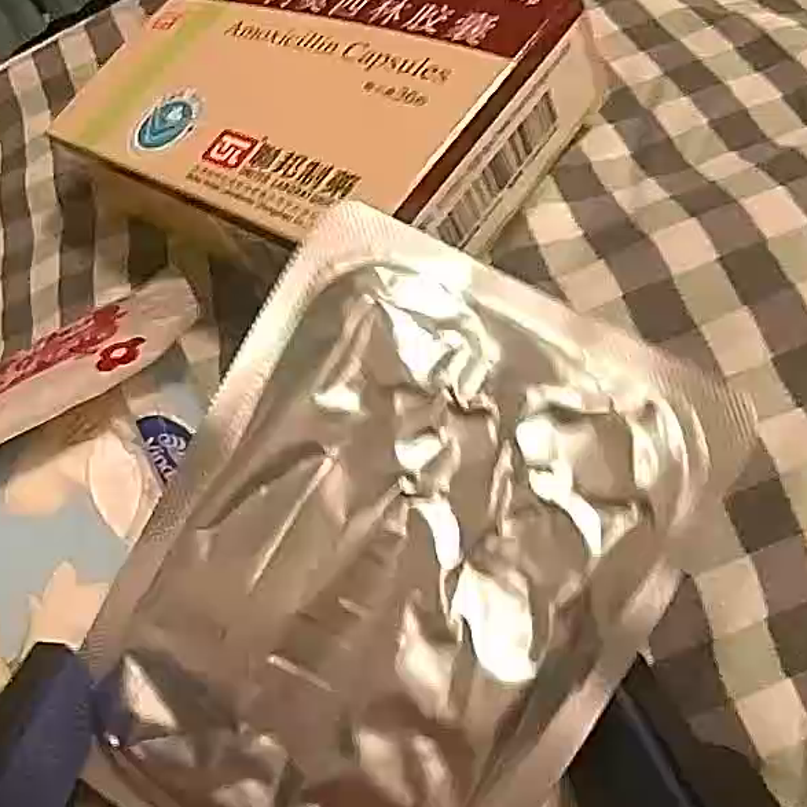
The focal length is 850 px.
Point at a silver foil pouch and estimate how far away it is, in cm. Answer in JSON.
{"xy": [410, 558], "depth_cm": 10.5}
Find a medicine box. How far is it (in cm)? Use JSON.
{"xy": [325, 90], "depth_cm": 14.9}
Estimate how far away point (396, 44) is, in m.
0.148
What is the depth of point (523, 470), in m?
0.105
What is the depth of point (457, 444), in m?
0.107
